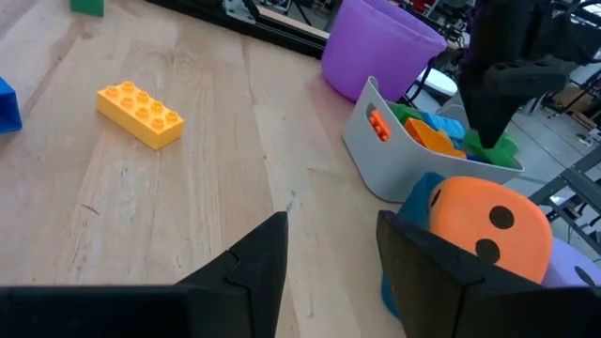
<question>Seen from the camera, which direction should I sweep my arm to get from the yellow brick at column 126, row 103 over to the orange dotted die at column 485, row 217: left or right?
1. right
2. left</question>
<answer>1</answer>
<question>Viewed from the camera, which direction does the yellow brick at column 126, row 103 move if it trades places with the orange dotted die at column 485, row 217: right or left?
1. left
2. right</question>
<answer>2</answer>
